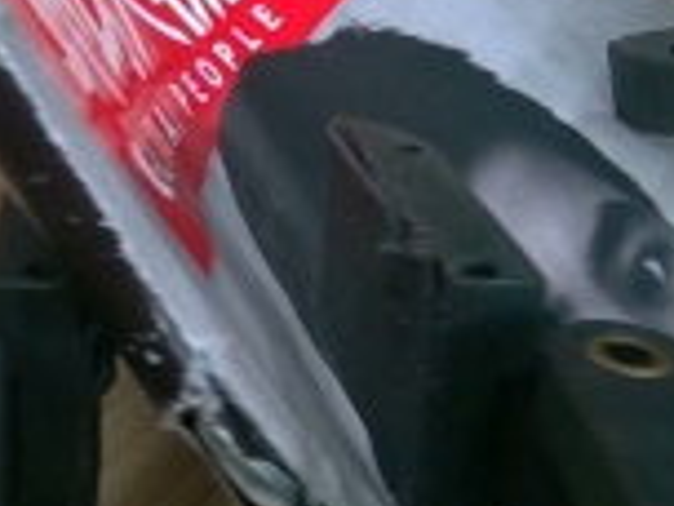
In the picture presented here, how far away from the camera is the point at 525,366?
8.0 cm

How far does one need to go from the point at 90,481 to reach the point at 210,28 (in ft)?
0.38

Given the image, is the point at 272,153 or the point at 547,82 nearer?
the point at 272,153

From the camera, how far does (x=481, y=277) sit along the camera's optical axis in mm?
79

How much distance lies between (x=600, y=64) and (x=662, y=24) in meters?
0.02

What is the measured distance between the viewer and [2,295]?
0.233 feet

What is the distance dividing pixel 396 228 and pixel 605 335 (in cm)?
1.8

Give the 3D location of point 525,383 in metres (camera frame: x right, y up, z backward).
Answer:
(0.014, -0.010, -0.080)

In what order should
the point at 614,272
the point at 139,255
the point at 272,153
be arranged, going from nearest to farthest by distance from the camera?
the point at 139,255 → the point at 272,153 → the point at 614,272

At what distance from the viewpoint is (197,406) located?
0.08 metres

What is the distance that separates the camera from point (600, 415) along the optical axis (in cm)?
6.9

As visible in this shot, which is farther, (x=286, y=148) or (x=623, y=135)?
(x=623, y=135)

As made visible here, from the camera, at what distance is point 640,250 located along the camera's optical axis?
0.646ft

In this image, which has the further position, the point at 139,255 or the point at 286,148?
the point at 286,148

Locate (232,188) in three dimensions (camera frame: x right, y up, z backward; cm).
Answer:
(-1.8, 1.1, -16.4)

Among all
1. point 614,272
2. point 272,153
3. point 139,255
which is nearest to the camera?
point 139,255

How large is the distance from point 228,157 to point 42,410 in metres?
0.10

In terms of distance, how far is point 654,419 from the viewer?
69 mm

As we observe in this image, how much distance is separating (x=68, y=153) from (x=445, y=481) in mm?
41

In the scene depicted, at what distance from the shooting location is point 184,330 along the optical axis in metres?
0.07

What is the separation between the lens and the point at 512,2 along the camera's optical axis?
0.704 feet

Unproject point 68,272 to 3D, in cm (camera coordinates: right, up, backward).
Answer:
(-2.1, -0.2, -7.3)

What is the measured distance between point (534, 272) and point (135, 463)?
8.5 cm
